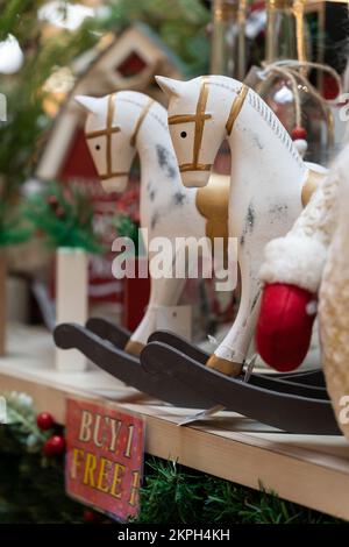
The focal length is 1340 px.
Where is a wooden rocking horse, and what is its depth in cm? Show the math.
Pixel: (254, 226)
Endpoints: (226, 79), (264, 421)
Size in the image = sqrt((264 - 226)^2 + (421 - 79)^2) = 344 px
Physical size ≈ 25.0 cm
Depth = focal length * physical size / size in the image = 1340 * 25.0 / 344 = 97.4 cm
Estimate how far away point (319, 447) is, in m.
0.921
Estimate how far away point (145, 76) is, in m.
1.471
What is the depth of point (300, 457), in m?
0.901
